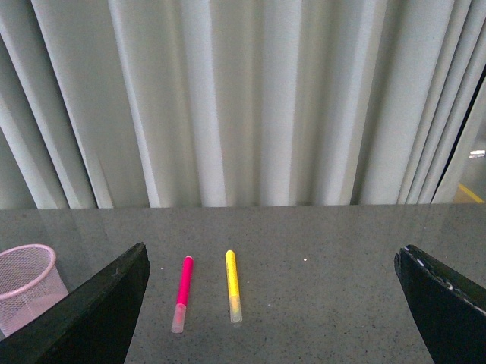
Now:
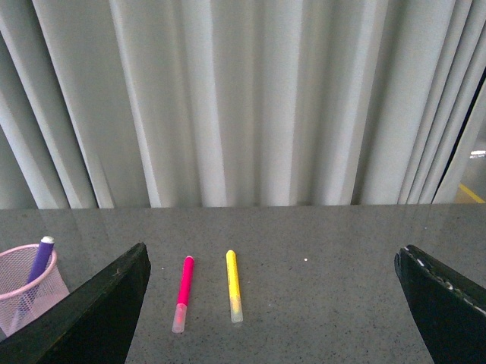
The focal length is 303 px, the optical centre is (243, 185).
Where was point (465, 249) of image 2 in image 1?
[465, 249]
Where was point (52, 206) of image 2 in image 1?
[52, 206]
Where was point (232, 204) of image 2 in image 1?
[231, 204]
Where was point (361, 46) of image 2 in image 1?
[360, 46]
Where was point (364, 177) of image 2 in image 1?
[363, 176]
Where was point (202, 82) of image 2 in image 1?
[201, 82]
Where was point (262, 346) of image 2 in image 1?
[261, 346]
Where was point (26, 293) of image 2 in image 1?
[25, 294]
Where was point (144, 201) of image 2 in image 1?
[144, 201]
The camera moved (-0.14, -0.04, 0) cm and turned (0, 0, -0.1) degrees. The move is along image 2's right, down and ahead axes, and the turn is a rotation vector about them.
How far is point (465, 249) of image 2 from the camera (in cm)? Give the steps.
Same point in image 1: (465, 249)
Lens distortion: small
Corrected for the turn = (465, 249) rotated by (0, 0, 0.1) degrees = (465, 249)
Parallax in x = 465 - 465 = 0 px, too small to triangulate
Depth ≈ 52.7 cm
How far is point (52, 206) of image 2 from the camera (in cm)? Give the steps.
Same point in image 1: (52, 206)
Lens distortion: small
Corrected for the turn = (52, 206) rotated by (0, 0, 0.1) degrees = (52, 206)
Parallax in x = 52 - 52 = 0 px, too small to triangulate
Depth ≈ 66.7 cm
